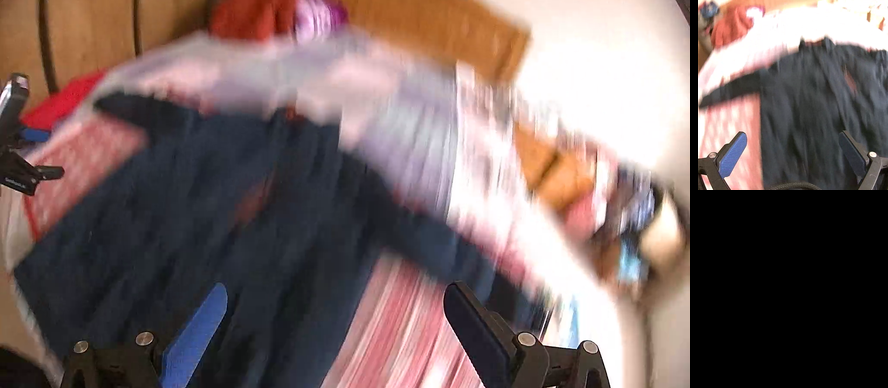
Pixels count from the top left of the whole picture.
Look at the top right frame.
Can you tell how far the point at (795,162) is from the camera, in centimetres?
I'd estimate 25 centimetres.
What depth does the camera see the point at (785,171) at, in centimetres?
It's roughly 23 centimetres from the lens.
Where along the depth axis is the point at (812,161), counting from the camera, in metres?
0.23 metres from the camera.
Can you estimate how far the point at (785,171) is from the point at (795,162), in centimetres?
Looks like 5 centimetres.
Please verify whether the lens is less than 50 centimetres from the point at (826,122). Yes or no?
Yes.
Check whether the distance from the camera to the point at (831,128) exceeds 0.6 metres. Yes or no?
No.
